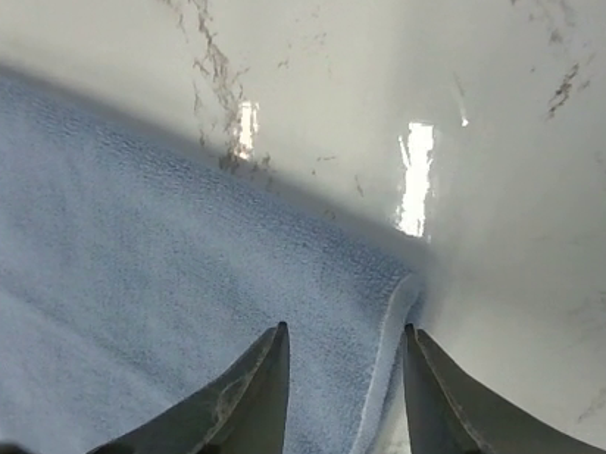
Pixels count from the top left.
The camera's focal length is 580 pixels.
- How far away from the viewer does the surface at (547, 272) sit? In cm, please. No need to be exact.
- 15 cm
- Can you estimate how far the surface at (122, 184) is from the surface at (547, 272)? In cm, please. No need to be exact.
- 15 cm
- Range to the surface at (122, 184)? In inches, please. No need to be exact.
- 9 in
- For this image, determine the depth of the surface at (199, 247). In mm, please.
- 207 mm
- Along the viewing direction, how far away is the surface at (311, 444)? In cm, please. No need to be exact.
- 20 cm
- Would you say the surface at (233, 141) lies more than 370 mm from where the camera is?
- No
